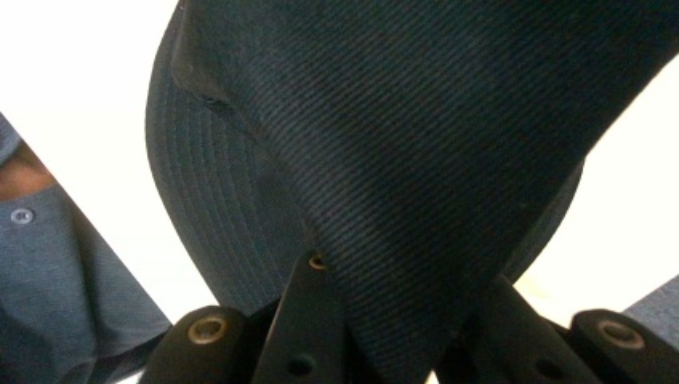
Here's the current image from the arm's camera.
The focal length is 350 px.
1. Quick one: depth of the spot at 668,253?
around 26.2 centimetres
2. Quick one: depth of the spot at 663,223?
around 26.1 centimetres
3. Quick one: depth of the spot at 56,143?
around 28.0 centimetres
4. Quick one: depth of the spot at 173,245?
around 28.3 centimetres
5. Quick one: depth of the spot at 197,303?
around 28.5 centimetres
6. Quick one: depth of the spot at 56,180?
around 30.3 centimetres
